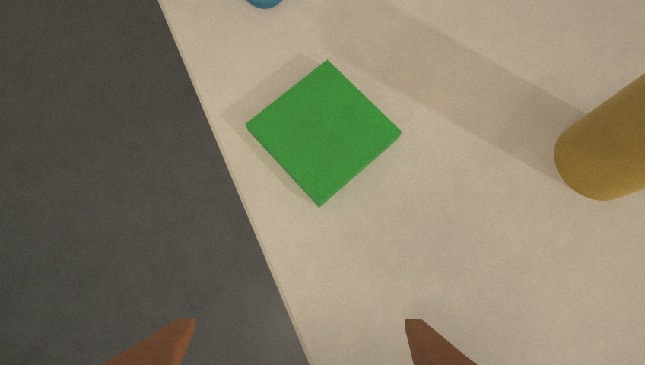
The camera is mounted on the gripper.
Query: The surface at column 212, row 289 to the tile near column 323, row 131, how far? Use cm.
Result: 97.9
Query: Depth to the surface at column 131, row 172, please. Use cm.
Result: 118.2
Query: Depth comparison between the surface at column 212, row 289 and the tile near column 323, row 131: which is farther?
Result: surface at column 212, row 289
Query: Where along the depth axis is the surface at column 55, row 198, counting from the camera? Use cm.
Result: 116.0
